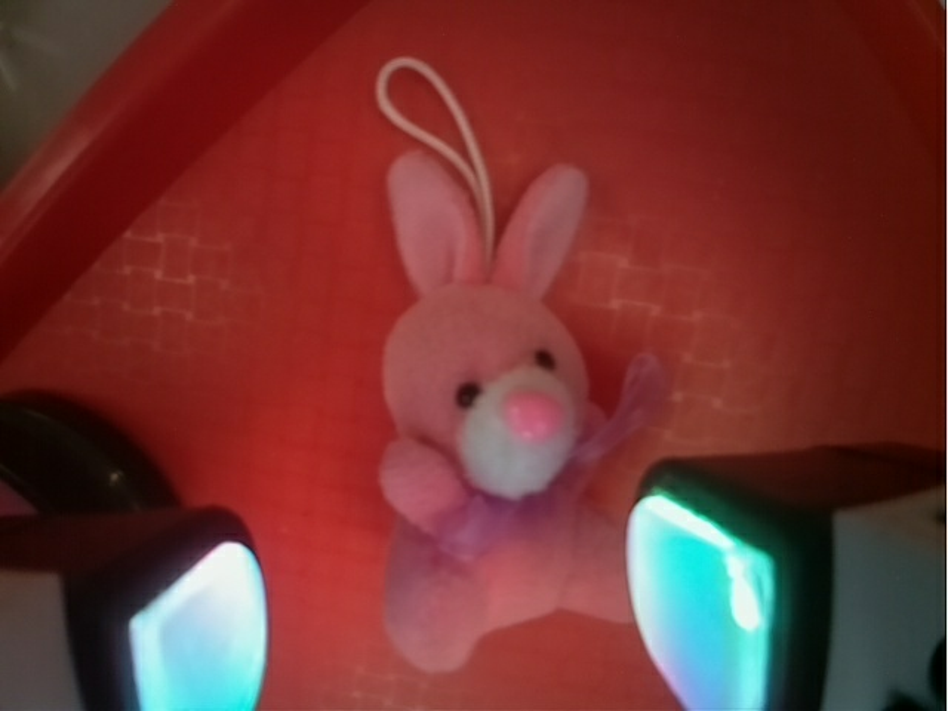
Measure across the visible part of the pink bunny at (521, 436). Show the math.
Real size ≈ 7.3 cm
Opposite edges: (517, 620), (528, 189)
Apparent size = √((528 - 517)² + (620 - 189)²) = 431 px
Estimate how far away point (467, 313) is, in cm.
7.6
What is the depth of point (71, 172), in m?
0.085
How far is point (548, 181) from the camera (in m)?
0.085
